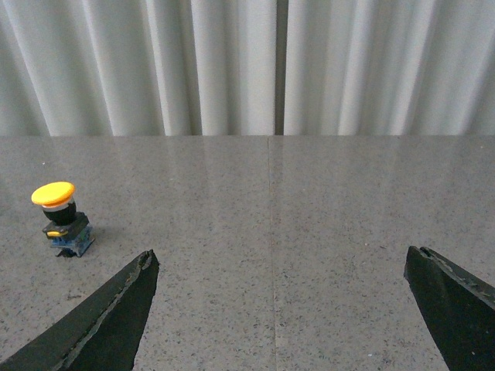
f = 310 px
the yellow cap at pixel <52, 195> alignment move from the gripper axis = left by 20.2 cm, down by 8.7 cm
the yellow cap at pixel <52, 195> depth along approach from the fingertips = 18.2 cm
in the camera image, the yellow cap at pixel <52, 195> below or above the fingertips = above
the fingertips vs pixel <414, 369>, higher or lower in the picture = higher
